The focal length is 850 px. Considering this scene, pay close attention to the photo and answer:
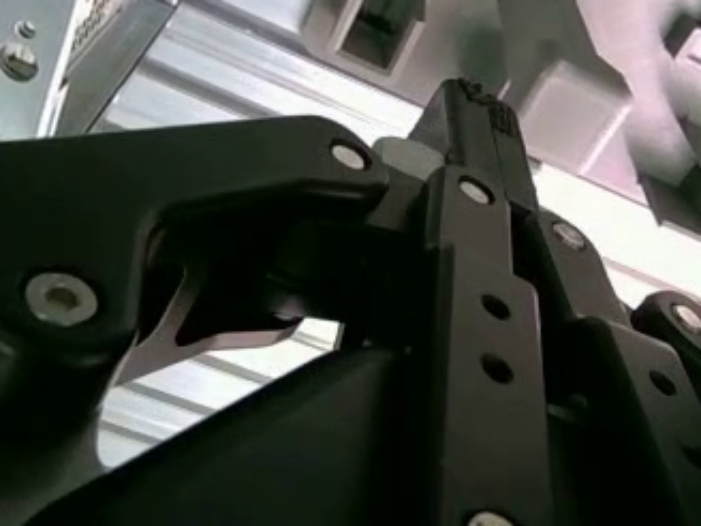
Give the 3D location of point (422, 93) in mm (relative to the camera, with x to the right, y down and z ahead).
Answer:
(32, -77, 376)

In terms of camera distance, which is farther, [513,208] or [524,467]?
[513,208]

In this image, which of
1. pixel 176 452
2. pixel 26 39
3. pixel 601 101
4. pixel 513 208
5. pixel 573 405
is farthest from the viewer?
pixel 601 101

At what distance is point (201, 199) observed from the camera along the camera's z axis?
96 mm

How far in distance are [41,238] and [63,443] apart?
1.9 cm

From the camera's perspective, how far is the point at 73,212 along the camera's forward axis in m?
0.085

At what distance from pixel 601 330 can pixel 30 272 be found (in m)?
0.064

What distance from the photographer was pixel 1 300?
7.3 cm

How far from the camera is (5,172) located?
0.281 feet

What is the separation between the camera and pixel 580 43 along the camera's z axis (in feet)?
0.759

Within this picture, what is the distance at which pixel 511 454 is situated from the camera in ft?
0.248

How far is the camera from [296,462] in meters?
0.074

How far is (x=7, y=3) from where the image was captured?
0.187 metres

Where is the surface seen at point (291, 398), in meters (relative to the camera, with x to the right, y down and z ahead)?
(-0.005, 0.012, 0.081)

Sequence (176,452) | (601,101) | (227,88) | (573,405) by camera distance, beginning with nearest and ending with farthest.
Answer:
(176,452)
(573,405)
(601,101)
(227,88)

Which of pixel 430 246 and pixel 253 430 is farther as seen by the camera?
pixel 430 246

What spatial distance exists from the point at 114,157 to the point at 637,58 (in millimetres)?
310

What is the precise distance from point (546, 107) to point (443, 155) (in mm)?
88

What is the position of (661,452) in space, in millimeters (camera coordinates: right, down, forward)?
(30, 18, 82)

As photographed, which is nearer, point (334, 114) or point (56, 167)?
point (56, 167)

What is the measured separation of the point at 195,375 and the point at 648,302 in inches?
16.00

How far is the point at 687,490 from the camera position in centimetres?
7.8
